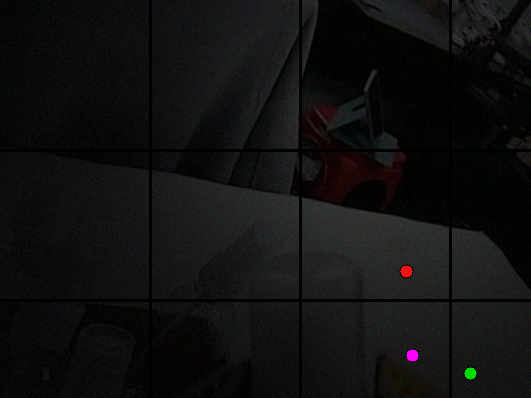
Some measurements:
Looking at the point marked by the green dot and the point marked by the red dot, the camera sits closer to the point marked by the green dot.
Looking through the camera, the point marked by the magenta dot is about 57.4 centimetres away.
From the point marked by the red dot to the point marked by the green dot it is 14.3 centimetres.
